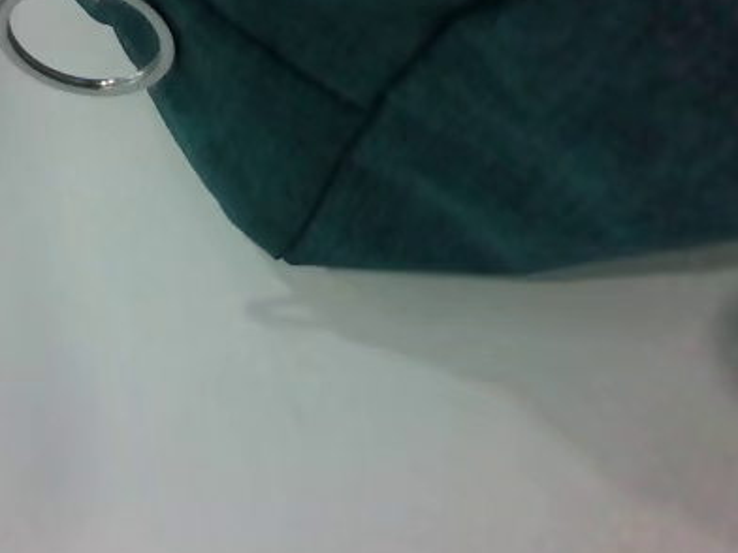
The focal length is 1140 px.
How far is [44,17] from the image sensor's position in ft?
0.90

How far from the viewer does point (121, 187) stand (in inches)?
10.25

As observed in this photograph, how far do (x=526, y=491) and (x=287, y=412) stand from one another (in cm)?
5.2

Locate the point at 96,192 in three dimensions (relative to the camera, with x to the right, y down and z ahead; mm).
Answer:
(-63, -19, 260)

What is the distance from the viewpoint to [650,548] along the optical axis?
0.23m

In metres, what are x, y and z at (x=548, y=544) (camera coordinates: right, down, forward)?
(0.035, 0.053, 0.232)

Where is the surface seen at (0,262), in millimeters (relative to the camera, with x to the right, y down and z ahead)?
(-84, -3, 257)

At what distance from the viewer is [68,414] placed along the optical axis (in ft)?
0.81

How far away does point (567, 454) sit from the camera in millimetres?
237

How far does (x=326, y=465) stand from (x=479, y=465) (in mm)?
31

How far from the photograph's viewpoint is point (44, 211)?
260 mm

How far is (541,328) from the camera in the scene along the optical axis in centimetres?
24.5

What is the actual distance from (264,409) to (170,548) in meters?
0.03

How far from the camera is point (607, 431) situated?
0.24 meters

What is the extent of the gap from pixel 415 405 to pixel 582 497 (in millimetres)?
38

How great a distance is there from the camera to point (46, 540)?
23.9cm

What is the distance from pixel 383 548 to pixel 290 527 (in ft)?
0.06

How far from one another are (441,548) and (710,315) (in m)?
0.07
